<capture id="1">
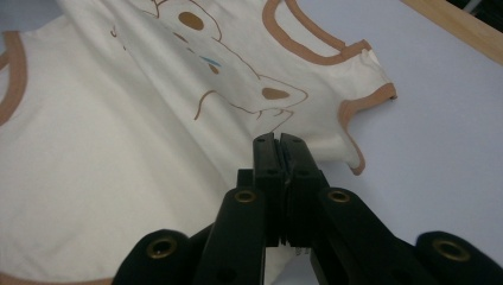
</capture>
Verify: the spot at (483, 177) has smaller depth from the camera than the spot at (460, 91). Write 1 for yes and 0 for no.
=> 1
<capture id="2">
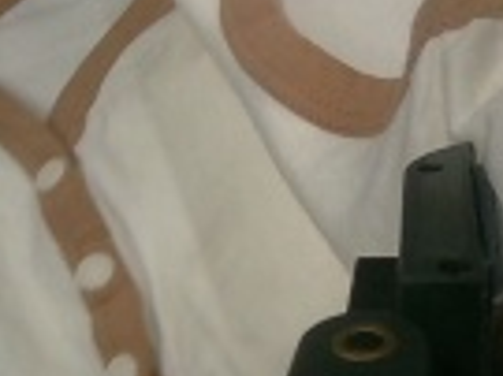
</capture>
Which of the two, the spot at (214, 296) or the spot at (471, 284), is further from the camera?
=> The spot at (214, 296).
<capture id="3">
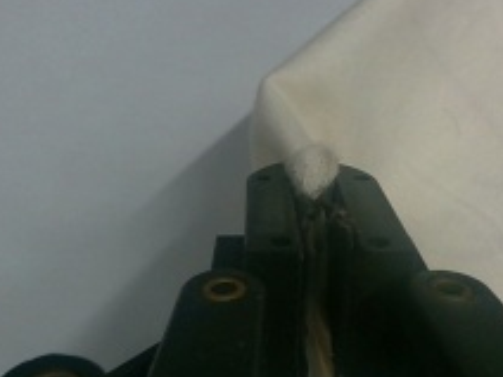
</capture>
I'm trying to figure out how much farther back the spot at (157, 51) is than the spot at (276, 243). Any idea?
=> 102 millimeters.
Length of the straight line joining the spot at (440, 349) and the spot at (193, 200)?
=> 103 millimeters.
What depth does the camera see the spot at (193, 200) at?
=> 155 millimeters.
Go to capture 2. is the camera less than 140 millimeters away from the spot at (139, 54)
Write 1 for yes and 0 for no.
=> 0
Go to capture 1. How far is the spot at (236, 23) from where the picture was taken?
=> 263 millimeters.
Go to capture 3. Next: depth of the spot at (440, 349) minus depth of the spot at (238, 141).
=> -104 millimeters.
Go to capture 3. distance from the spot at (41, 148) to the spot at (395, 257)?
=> 126 millimeters.
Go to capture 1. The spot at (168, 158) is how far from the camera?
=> 188 millimeters.
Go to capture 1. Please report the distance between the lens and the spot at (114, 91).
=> 211 millimeters.
